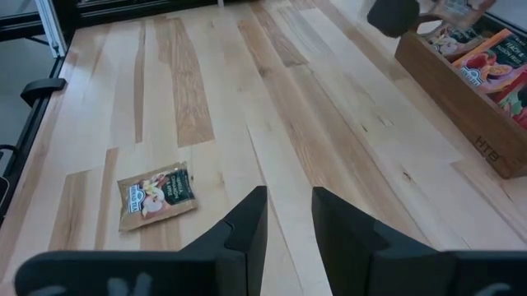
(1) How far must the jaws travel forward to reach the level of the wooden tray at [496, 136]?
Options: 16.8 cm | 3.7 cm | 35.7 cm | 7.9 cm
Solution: 16.8 cm
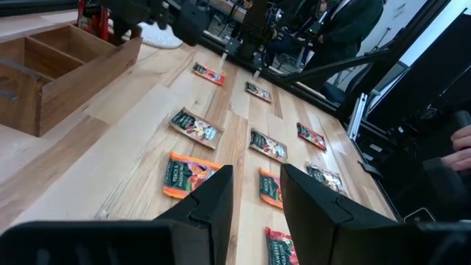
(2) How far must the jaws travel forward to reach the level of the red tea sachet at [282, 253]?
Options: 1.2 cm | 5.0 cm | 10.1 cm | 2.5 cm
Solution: 10.1 cm
